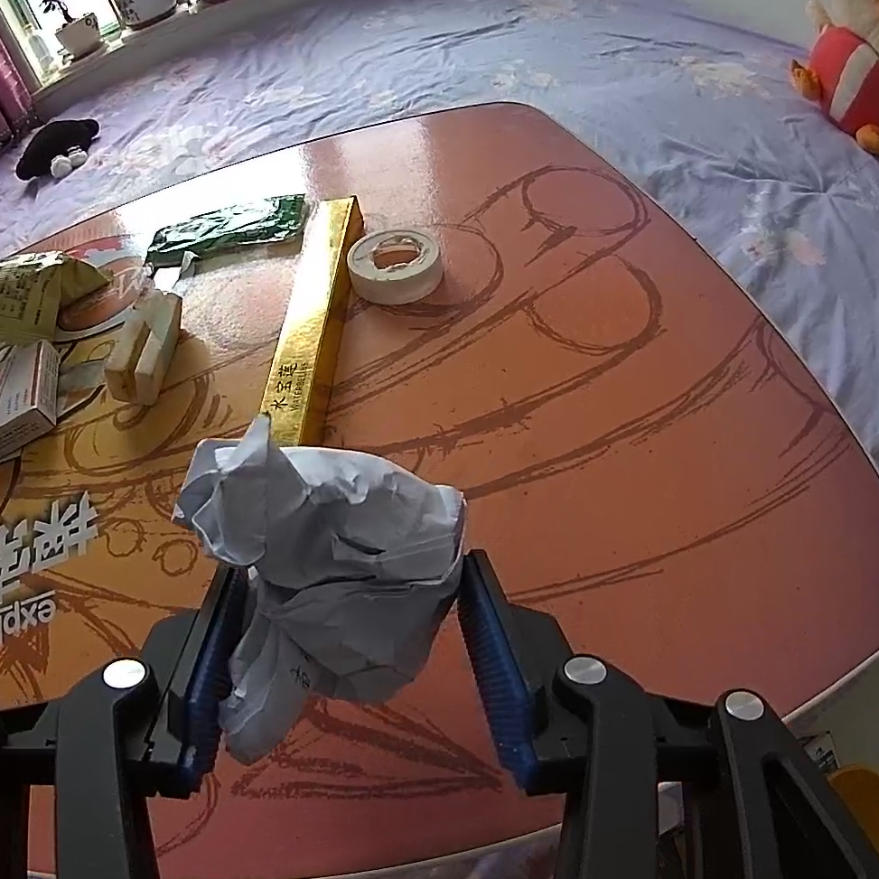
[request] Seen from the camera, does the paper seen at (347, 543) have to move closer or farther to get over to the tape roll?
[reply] Farther.
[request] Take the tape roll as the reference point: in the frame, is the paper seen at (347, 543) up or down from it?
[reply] Down.
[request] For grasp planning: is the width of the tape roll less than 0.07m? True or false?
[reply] True.
